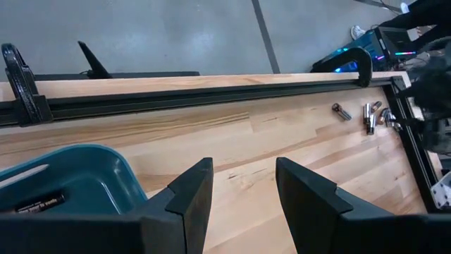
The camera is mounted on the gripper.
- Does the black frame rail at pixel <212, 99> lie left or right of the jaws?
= left
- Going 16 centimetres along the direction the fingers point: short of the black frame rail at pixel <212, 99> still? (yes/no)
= Yes.
